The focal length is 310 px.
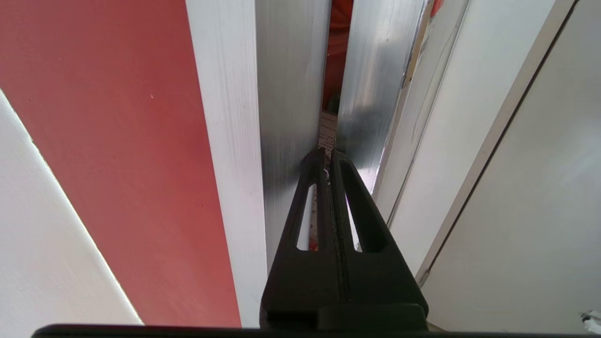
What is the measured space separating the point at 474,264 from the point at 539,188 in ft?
1.121

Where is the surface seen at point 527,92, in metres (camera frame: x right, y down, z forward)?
(0.445, -0.157, 0.600)

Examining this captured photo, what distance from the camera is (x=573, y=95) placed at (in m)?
0.564

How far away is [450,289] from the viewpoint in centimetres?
102.7

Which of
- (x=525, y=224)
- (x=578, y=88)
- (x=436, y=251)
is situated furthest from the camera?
(x=436, y=251)

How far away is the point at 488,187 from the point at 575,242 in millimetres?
229

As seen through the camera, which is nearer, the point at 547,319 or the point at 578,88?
the point at 578,88

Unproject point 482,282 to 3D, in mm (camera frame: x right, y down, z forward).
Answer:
(565, 348, 949)

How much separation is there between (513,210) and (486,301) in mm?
392

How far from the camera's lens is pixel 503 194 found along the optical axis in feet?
2.432

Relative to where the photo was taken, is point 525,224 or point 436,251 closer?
point 525,224

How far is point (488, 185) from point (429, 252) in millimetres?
327

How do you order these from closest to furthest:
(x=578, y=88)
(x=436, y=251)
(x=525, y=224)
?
(x=578, y=88) → (x=525, y=224) → (x=436, y=251)

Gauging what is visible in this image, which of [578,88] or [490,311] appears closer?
[578,88]

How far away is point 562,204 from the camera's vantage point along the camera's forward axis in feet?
2.241

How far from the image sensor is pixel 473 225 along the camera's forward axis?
0.851 m

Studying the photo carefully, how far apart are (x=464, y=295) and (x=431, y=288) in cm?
10.2

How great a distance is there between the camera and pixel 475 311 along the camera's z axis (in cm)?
100.8

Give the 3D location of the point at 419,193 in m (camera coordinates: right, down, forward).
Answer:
(0.329, 0.060, 0.854)

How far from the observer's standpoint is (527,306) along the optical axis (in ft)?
2.915

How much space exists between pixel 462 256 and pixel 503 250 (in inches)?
4.48

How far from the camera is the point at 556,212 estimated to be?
2.295ft

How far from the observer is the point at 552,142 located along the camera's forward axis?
623 mm
